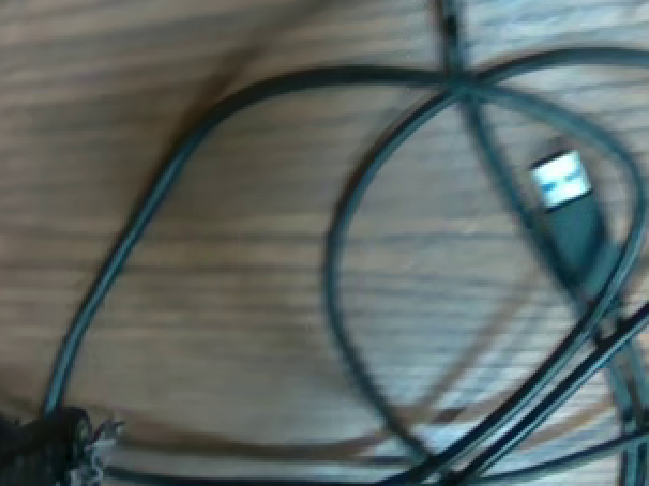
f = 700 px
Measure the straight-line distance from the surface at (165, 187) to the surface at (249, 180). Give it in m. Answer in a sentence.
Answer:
The direct distance between the surface at (165, 187) and the surface at (249, 180) works out to 0.02 m.
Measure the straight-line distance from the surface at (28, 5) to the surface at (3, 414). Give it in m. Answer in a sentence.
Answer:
The direct distance between the surface at (28, 5) and the surface at (3, 414) works out to 0.12 m.
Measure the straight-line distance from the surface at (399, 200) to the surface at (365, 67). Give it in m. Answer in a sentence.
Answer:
The direct distance between the surface at (399, 200) and the surface at (365, 67) works out to 0.04 m.
